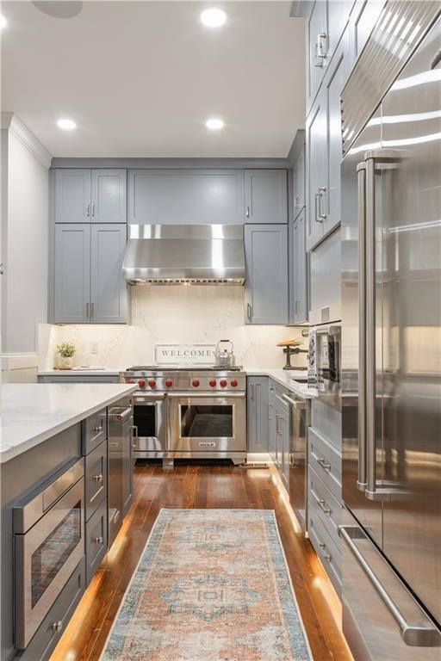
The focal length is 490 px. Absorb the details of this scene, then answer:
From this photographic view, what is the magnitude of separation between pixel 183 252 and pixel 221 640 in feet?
11.6

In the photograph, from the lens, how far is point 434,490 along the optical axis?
93cm

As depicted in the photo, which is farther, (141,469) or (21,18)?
(141,469)

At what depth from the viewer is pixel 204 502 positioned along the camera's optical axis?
3.58 m

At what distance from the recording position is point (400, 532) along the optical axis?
1.11 metres

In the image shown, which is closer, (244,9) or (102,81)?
(244,9)

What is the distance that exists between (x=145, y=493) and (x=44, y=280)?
235 centimetres

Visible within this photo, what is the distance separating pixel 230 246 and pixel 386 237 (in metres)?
3.72

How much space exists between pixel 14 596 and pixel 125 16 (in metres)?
2.92

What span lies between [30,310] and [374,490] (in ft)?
12.9

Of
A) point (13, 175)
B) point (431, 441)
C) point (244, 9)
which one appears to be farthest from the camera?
point (13, 175)

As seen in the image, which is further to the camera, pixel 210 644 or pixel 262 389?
pixel 262 389

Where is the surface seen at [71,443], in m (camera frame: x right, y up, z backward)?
(-0.59, -0.45, -1.94)

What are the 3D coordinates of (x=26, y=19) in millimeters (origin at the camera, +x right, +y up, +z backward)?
(-1129, 1810, -2854)

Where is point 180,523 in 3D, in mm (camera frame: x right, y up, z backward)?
(-257, -1241, -3150)

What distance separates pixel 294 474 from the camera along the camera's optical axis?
3.03 meters

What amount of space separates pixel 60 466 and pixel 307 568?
1.46m

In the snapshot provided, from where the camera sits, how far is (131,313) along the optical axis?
5188 millimetres

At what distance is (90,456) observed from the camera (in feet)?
6.98

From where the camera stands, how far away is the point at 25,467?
4.88 feet

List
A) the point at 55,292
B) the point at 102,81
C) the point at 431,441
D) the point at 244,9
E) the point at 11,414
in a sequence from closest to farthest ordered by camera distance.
the point at 431,441
the point at 11,414
the point at 244,9
the point at 102,81
the point at 55,292

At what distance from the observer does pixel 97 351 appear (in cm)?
517

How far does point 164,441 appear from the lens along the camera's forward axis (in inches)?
181
